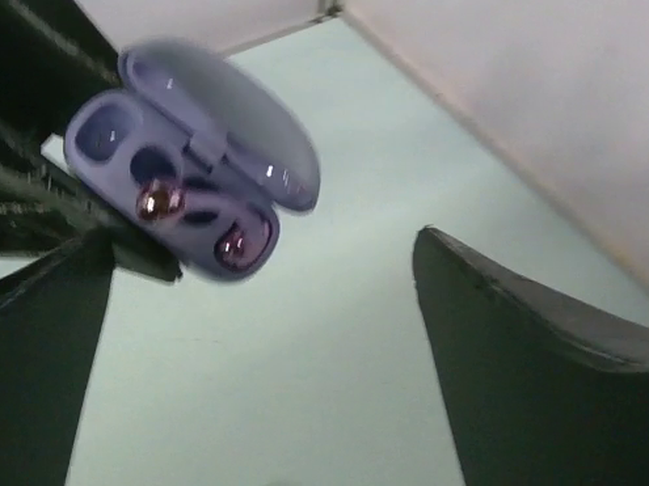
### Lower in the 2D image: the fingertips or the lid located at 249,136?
The fingertips are lower in the 2D image.

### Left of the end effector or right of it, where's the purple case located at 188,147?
Pretty sure it's left.

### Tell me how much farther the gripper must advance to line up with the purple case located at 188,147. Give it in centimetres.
The purple case located at 188,147 is 1.4 cm ahead.

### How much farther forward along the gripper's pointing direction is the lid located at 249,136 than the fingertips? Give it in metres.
Estimated 0.011 m.

